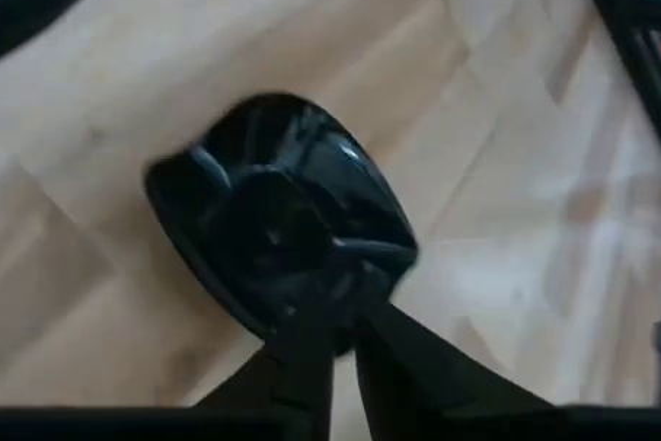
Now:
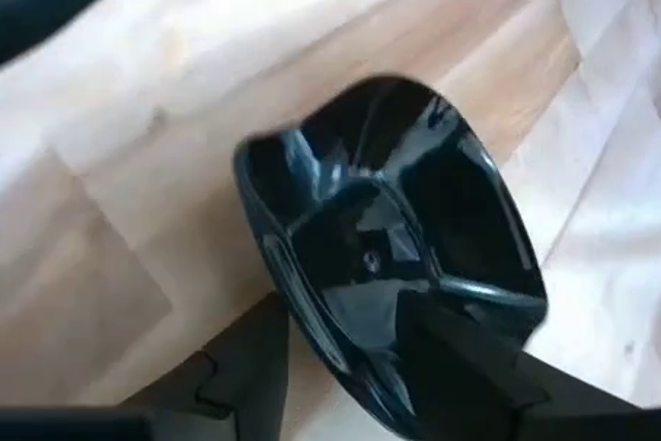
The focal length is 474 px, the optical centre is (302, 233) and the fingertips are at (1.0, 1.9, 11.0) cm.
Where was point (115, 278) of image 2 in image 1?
[70, 250]
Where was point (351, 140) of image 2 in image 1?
[238, 148]
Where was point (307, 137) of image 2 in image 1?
[207, 142]
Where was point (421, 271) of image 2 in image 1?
[319, 238]
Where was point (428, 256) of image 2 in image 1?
[322, 225]
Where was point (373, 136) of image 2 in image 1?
[259, 140]
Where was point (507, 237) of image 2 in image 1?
[382, 203]
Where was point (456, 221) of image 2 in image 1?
[338, 194]
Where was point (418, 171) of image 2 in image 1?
[301, 160]
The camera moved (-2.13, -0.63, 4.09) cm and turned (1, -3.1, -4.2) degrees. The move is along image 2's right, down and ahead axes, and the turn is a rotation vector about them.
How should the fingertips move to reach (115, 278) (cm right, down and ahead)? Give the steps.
In image 1: (70, 250)
Lens distortion: small
Corrected for the turn = (70, 250) rotated by (-1, 3.1, 4.2) degrees = (100, 242)
Parallax in y = 242 - 278 = -36 px
Pixels from centre = 242 - 233 = 9 px
Depth = (focal length · move down - pixels from centre · move ahead) / parallax = (474 · (-0.63) - 9 · 4.09) / (-36) = (-298.62 - 36.81) / (-36) = -335.43 / (-36) = 9.3 cm
Right of the camera = (x - centre x) · depth / focal length = (115 - 302) · 9.3 / 474 = -3.7 cm
Down from the camera = (y - centre y) · depth / focal length = (278 - 233) · 9.3 / 474 = 0.9 cm
Offset = (right, down, depth) - fingertips = (-3.7, 0.9, 9.3) - (1.0, 1.9, 11.0) = (-4.7, -1.0, -1.7) cm
Between the fingers? maybe
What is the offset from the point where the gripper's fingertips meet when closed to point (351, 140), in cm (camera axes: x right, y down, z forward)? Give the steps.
In image 1: (238, 148)
Lens distortion: small
Corrected for the turn = (238, 148) rotated by (-1, 3.1, 4.2) degrees = (270, 153)
Parallax in x = 270 - 351 = -81 px
Pixels from centre = 270 - 302 = -32 px
Depth = (focal length · move right - pixels from centre · move ahead) / parallax = (474 · (-2.13) - (-32) · 4.09) / (-81) = (-1009.62 - (-130.88)) / (-81) = -878.74 / (-81) = 10.8 cm
Right of the camera = (x - centre x) · depth / focal length = (351 - 302) · 10.8 / 474 = 1.1 cm
Down from the camera = (y - centre y) · depth / focal length = (140 - 233) · 10.8 / 474 = -2.1 cm
Offset = (right, down, depth) - fingertips = (1.1, -2.1, 10.8) - (1.0, 1.9, 11.0) = (0.1, -4.0, -0.2) cm
Between the fingers? no
